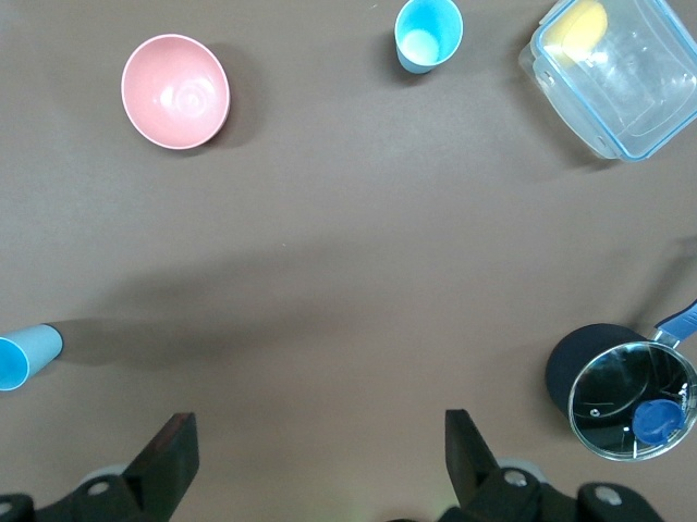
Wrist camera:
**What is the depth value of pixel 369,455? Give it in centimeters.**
66.6 centimeters

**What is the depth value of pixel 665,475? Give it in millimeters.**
664 millimeters

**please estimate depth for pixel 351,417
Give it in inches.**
25.7 inches

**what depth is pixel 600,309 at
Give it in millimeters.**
613 millimeters

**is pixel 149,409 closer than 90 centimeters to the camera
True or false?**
true

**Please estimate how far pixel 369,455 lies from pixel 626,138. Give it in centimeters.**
57.3 centimeters

